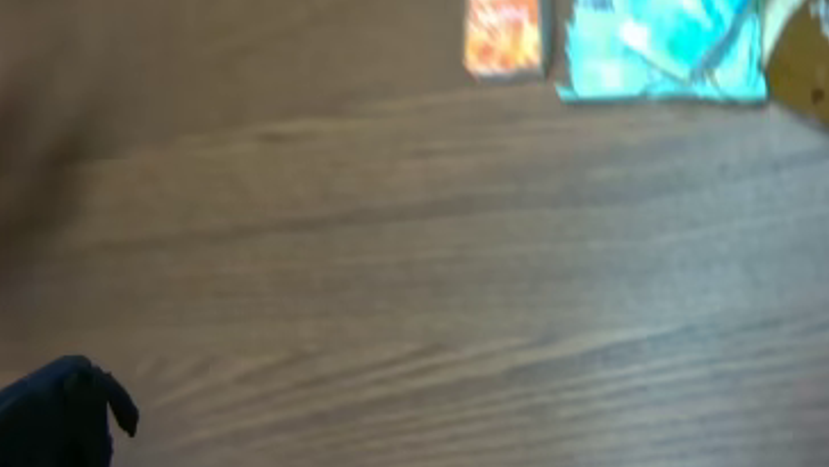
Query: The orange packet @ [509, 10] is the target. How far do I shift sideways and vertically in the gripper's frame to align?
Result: right by 0.006 meters, down by 0.054 meters
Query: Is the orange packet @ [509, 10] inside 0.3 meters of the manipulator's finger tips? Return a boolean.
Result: false
